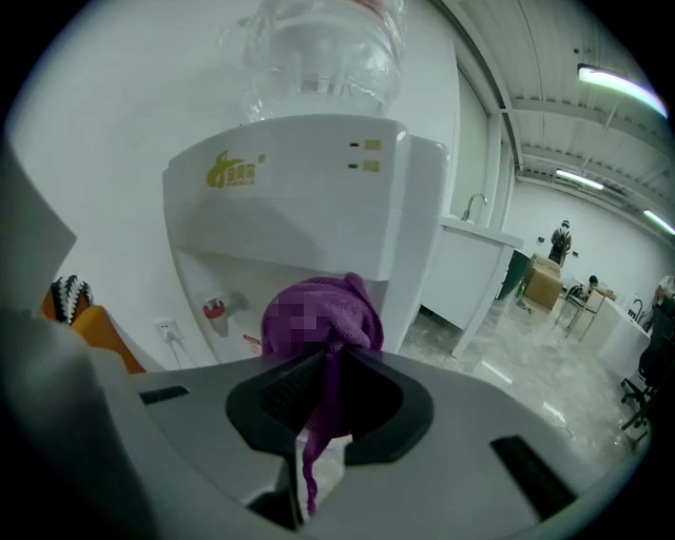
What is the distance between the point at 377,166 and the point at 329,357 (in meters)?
0.122

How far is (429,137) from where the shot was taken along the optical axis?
0.670 meters

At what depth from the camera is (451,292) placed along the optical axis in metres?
0.929

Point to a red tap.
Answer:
(214, 309)

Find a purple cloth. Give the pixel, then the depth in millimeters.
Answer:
[323, 323], 99 millimeters

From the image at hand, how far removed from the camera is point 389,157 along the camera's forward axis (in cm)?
7.9

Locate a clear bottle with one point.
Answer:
[315, 53]

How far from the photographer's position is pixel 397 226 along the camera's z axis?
0.316 ft

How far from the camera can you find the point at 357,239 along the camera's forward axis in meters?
0.097

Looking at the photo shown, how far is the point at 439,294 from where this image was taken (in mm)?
1002

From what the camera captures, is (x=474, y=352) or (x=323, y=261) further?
(x=474, y=352)

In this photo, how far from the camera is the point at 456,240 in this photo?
33.61 inches

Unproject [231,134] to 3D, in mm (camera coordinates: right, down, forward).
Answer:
(-83, -104, 87)

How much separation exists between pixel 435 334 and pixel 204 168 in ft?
4.709

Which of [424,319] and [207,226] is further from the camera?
[424,319]

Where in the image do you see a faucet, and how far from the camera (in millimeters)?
[467,210], 1110 millimeters

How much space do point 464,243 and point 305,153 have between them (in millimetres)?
1073

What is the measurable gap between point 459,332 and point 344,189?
1503 millimetres

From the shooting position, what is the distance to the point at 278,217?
0.325 feet

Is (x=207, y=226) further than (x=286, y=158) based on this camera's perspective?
Yes

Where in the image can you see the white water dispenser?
[307, 200]

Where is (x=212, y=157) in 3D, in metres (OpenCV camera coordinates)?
(-0.104, -0.092, 0.095)
